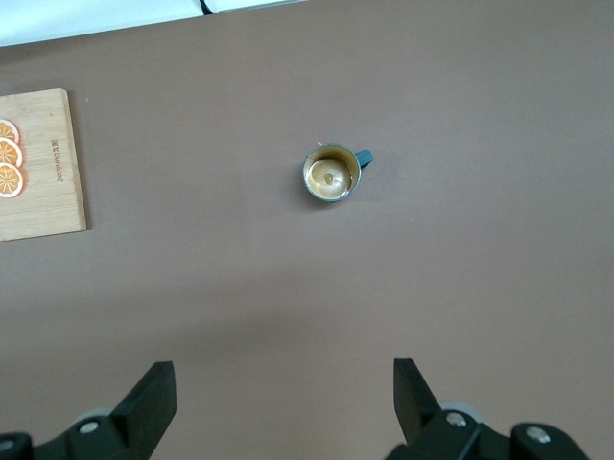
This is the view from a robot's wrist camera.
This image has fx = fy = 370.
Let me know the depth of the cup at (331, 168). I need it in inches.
23.5 in or so.

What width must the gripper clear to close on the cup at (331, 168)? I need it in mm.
Looks like 87 mm.

